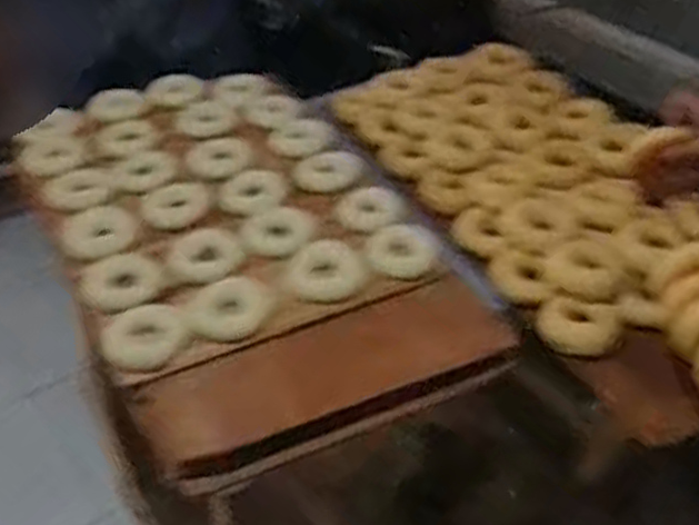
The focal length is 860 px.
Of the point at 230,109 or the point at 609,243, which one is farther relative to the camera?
the point at 230,109

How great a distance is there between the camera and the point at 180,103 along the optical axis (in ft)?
4.380

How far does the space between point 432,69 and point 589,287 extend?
1.781 ft

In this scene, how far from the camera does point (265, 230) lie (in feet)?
3.617

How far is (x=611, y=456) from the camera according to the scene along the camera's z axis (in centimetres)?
139.8

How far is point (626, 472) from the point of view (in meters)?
1.389

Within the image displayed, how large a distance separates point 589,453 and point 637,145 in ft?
1.724

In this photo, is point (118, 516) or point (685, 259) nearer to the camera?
point (685, 259)

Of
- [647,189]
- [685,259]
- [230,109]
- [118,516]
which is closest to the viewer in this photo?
[685,259]

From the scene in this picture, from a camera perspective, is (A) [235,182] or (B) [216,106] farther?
(B) [216,106]

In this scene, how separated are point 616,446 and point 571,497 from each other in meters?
0.111

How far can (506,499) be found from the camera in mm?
1421

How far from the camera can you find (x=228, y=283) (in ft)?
3.259

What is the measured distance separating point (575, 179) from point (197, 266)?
0.546 metres

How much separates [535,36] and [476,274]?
20.28 inches

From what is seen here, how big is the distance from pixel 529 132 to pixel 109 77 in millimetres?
1090

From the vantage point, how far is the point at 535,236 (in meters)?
1.079

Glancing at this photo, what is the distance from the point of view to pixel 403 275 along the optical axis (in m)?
1.043

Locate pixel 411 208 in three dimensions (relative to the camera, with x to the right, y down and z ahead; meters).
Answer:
(0.084, -0.073, 1.165)

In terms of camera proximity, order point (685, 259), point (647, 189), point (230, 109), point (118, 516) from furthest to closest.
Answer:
point (118, 516)
point (230, 109)
point (647, 189)
point (685, 259)

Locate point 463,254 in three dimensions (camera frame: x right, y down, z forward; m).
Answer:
(0.147, -0.011, 1.112)

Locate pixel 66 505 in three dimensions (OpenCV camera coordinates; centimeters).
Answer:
(-53.3, 45.6, 159.8)

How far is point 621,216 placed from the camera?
1129mm
